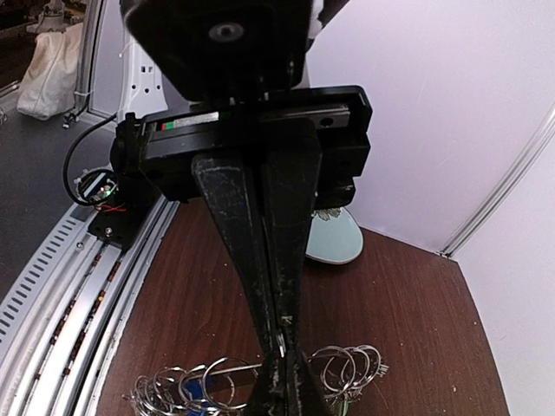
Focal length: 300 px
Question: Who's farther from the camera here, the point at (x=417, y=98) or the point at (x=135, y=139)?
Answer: Of the point at (x=417, y=98) and the point at (x=135, y=139), the one sitting further away is the point at (x=417, y=98).

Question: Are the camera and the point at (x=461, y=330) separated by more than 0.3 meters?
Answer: Yes

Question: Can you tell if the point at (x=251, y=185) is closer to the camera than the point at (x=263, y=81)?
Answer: No

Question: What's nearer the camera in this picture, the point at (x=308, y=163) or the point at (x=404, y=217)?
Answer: Of the point at (x=308, y=163) and the point at (x=404, y=217), nearest the camera position is the point at (x=308, y=163).

